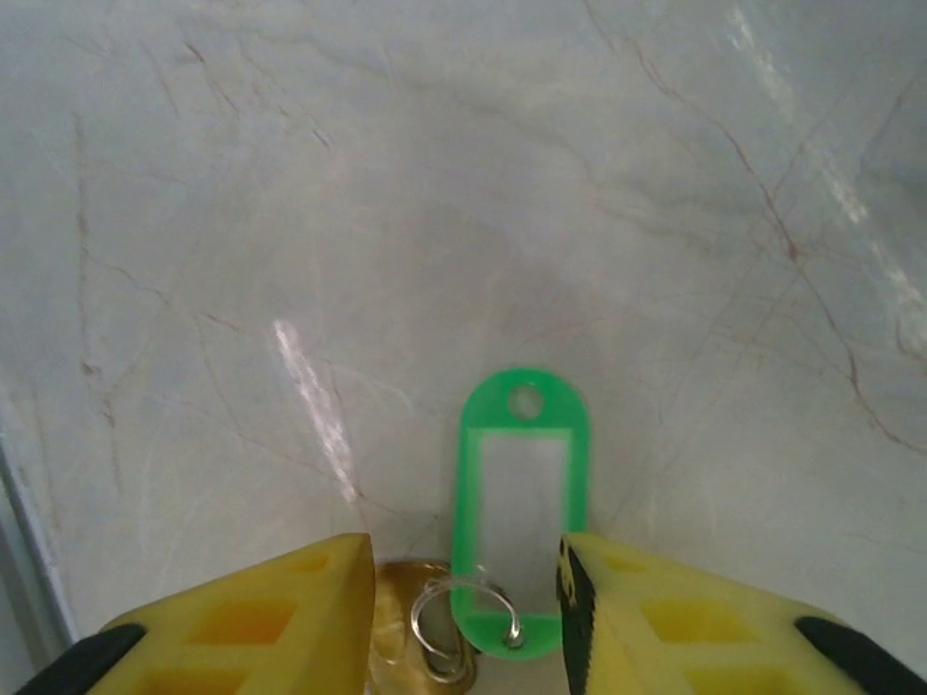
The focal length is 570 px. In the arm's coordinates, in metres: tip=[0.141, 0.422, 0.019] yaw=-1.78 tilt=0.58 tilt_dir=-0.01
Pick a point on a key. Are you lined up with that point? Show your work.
Key: at (407, 630)
Going straight down, the gripper lands at: (470, 554)
Error right in the picture ≈ -0.012 m
Error up in the picture ≈ -0.013 m
Picture right, in the arm's axes = (cos(yaw), sin(yaw)) = (cos(-1.78), sin(-1.78)) = (-0.208, -0.978)
Picture up, in the arm's axes = (-sin(yaw), cos(yaw)) = (0.978, -0.208)
Move = error right × picture right + error up × picture up = -0.012 × (-0.208, -0.978) + (-0.013) × (0.978, -0.208) = (-0.010, 0.014) m
Target = tip + move = (0.141, 0.422) + (-0.010, 0.014) = (0.131, 0.436) m
Distance to move = √((-0.010)² + 0.014²) = 0.017 m
Lined up (within 0.02 m)? 0.017 < 0.02, so yes
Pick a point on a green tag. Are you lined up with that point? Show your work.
Green tag: at (522, 491)
Going straight down, the gripper lands at: (470, 554)
Error right in the picture ≈ 0.009 m
Error up in the picture ≈ 0.011 m
Picture right, in the arm's axes = (cos(yaw), sin(yaw)) = (cos(-1.78), sin(-1.78)) = (-0.208, -0.978)
Picture up, in the arm's axes = (-sin(yaw), cos(yaw)) = (0.978, -0.208)
Move = error right × picture right + error up × picture up = 0.009 × (-0.208, -0.978) + 0.011 × (0.978, -0.208) = (0.009, -0.011) m
Target = tip + move = (0.141, 0.422) + (0.009, -0.011) = (0.150, 0.411) m
Distance to move = √(0.009² + (-0.011)²) = 0.014 m
Lined up (within 0.02 m)? 0.014 < 0.02, so yes
